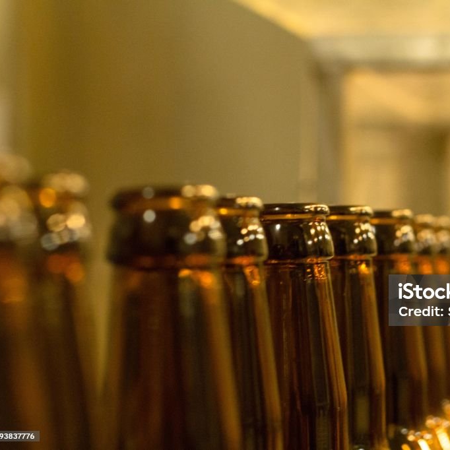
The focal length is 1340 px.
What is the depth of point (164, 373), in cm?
35.6
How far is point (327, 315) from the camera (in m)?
0.44
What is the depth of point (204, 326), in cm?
35.6
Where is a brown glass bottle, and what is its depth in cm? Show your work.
Pixel: (64, 305)
Opposite edges: (56, 173), (72, 447)
Size in pixels = √((72 - 56)² + (447 - 173)²) = 274 px
Physical size ≈ 7.3 cm
Distance from the camera = focal length · physical size / size in pixels = 1340 · 7.3 / 274 = 35.7 cm
